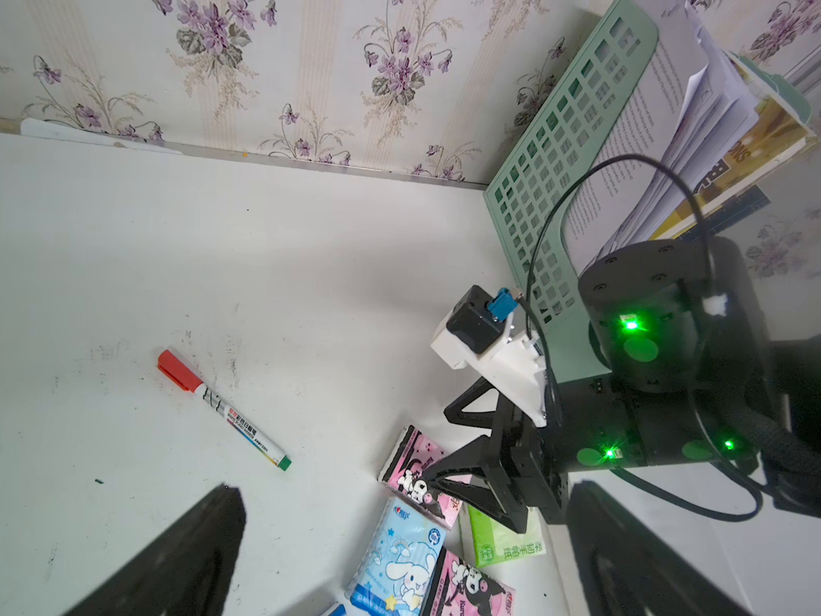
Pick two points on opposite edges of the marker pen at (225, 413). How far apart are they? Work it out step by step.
Physical size ~ 14.2 cm
Edge pixels: (159, 356), (288, 467)
Size in pixels = sqrt((288 - 159)**2 + (467 - 356)**2) = 170 px
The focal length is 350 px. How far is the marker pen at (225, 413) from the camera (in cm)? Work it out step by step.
Distance from the camera = focal length * physical size / size in pixels = 350 * 14.2 / 170 = 29.2 cm
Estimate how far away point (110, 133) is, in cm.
41.4
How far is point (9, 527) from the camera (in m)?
0.23
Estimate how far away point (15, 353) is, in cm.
27.2
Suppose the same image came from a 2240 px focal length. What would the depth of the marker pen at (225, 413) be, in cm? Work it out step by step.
Distance from the camera = focal length * physical size / size in pixels = 2240 * 14.2 / 170 = 187.1 cm
